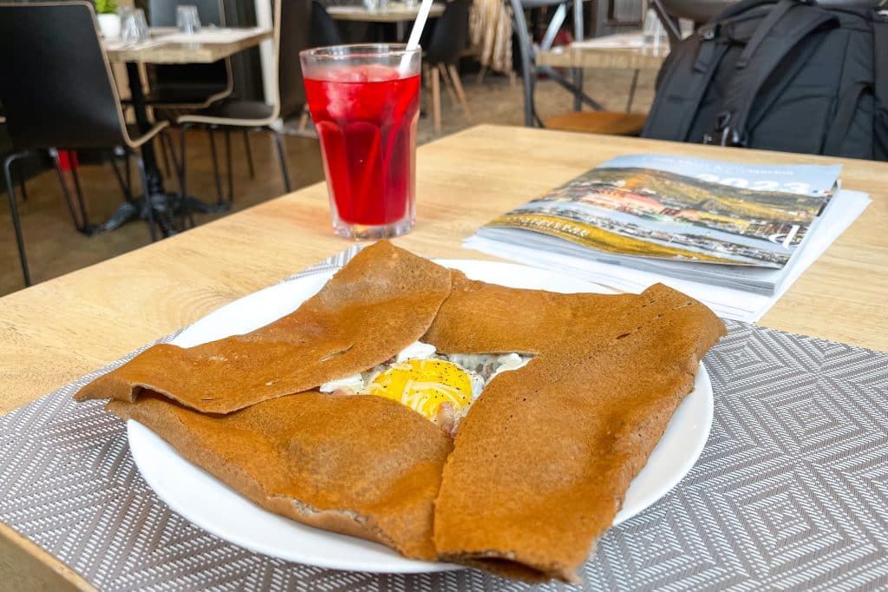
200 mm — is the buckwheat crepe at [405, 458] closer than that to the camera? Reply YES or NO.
NO
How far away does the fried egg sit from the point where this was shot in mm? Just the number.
500
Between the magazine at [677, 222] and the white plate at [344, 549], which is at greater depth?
magazine
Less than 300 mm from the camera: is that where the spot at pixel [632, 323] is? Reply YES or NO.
NO
